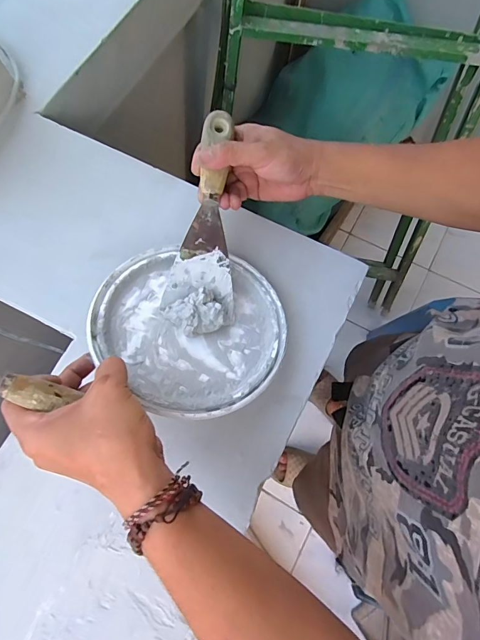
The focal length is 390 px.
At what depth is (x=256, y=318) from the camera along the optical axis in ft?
1.264

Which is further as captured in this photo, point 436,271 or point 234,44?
point 436,271

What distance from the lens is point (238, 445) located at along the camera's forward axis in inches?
14.26

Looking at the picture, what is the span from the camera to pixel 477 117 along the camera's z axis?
739mm

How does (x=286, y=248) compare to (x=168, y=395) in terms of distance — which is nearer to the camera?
(x=168, y=395)

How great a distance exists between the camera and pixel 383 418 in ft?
1.094

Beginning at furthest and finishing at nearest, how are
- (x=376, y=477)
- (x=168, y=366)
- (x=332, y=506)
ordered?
(x=332, y=506) > (x=168, y=366) > (x=376, y=477)

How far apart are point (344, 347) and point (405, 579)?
105.7 cm

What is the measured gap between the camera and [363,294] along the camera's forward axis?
134.9 cm

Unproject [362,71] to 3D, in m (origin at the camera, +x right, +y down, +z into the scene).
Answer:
(0.331, -0.672, 1.029)

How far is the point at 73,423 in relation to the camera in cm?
25.9

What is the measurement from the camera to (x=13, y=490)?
14.11 inches

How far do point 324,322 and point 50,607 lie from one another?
13.32 inches

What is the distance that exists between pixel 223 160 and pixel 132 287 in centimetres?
14.7

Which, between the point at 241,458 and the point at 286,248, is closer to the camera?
the point at 241,458

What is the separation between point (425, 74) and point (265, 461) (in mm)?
1136

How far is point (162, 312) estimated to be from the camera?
36.9 centimetres

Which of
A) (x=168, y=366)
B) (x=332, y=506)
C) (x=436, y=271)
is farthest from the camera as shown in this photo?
(x=436, y=271)

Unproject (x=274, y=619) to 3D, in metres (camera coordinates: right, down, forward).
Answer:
(0.020, 0.173, 0.238)

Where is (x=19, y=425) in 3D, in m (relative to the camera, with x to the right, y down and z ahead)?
(-0.149, 0.070, 0.271)

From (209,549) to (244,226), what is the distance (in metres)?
0.304

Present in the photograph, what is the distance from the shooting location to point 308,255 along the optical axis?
423mm

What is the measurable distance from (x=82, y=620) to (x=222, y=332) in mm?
255
